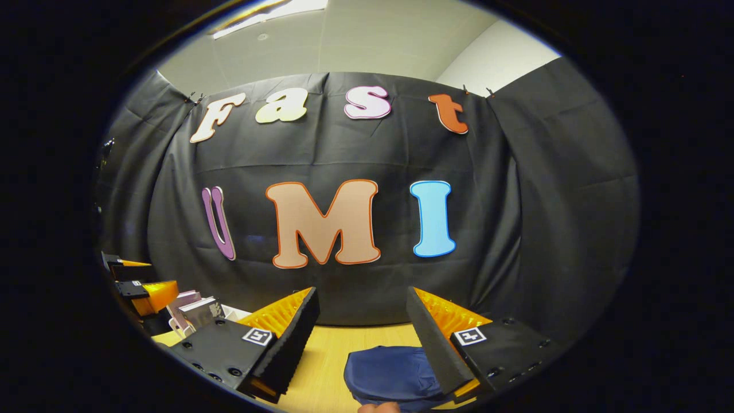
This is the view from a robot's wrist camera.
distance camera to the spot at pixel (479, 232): 58 cm
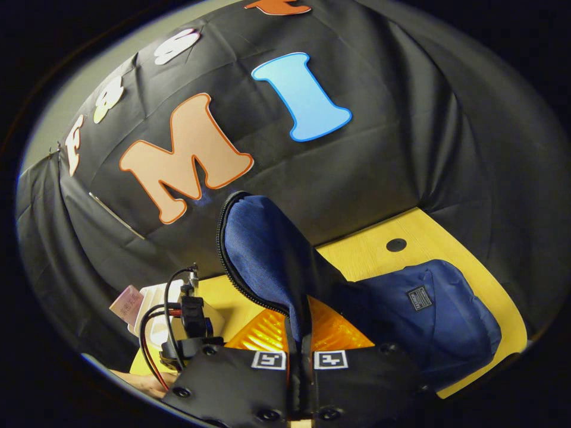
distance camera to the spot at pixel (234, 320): 44 cm
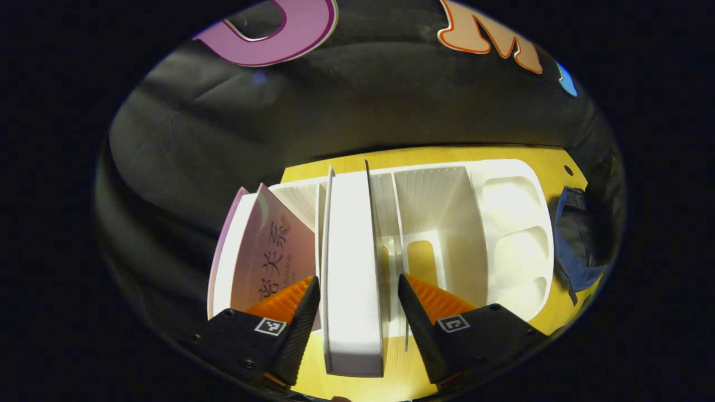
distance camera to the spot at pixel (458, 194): 19 cm
